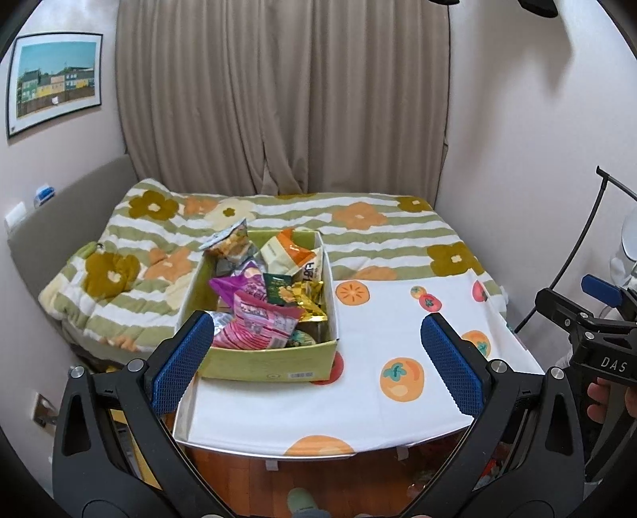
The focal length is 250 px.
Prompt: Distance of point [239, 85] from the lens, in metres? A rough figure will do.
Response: ~1.13 metres

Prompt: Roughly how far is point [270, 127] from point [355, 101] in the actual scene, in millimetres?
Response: ~515 millimetres

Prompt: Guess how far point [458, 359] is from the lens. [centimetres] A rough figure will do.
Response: ~7 centimetres

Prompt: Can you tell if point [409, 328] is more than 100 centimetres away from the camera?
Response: no

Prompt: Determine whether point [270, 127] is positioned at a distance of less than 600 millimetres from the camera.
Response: no

